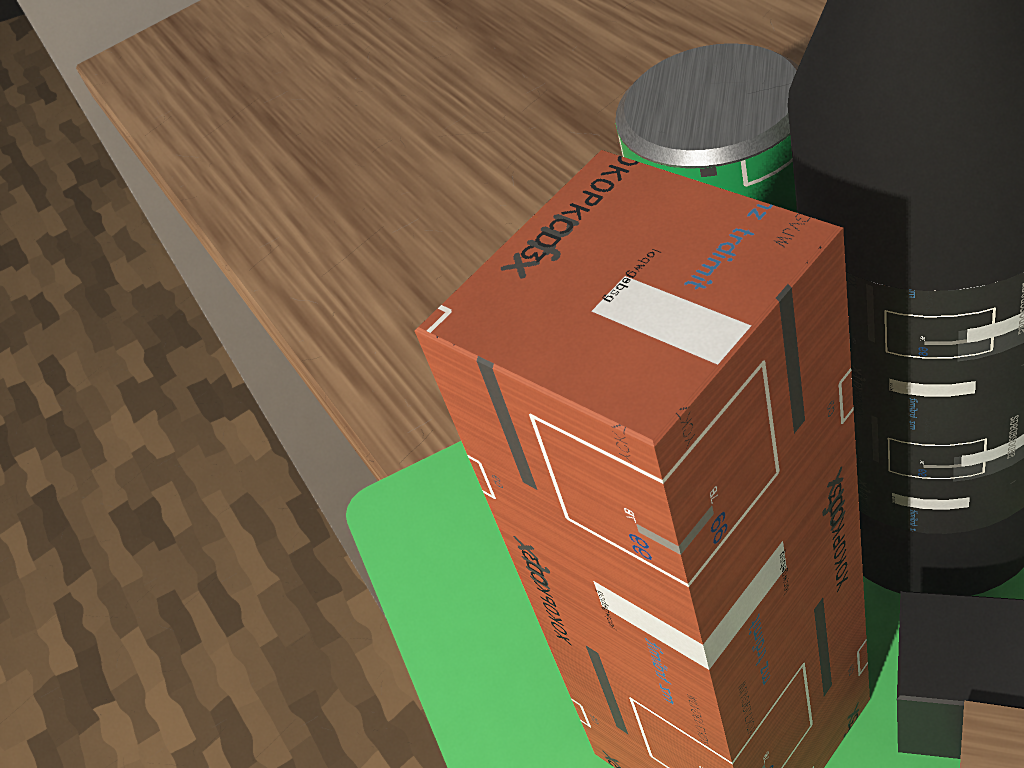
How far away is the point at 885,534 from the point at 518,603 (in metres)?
0.138

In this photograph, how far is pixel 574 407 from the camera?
0.784 ft

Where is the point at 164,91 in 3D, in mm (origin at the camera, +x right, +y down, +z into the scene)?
(-224, -189, 790)

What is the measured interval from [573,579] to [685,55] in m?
0.255

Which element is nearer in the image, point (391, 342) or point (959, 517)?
point (959, 517)

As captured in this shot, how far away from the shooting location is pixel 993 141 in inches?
11.19

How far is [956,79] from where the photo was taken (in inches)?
10.99

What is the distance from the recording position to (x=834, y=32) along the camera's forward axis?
0.296 metres

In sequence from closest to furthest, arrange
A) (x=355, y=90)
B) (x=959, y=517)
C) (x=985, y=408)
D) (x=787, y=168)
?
(x=985, y=408), (x=959, y=517), (x=787, y=168), (x=355, y=90)

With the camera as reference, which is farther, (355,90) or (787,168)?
(355,90)

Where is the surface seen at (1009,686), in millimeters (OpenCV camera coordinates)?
(145, 88, 358)

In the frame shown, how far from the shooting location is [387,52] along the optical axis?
756mm

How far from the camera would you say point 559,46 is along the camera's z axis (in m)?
0.714

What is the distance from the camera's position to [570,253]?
10.56 inches

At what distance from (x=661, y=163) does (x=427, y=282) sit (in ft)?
0.605

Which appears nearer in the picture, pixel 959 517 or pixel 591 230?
pixel 591 230

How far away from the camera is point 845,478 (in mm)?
310

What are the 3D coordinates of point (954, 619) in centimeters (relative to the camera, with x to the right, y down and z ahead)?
(13.6, 7.2, 37.6)

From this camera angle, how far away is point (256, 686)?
156.1 centimetres

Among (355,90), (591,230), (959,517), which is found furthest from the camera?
(355,90)

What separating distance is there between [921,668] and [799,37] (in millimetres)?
404

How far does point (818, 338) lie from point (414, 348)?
12.87 inches

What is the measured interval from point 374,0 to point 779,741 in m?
0.600
